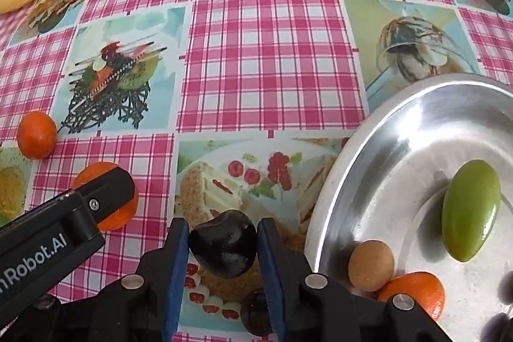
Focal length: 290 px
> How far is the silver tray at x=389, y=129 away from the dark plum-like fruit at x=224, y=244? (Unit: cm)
About 10.6 cm.
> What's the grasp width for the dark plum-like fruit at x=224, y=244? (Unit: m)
About 0.028 m.
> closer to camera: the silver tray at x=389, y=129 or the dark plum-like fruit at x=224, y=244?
The dark plum-like fruit.
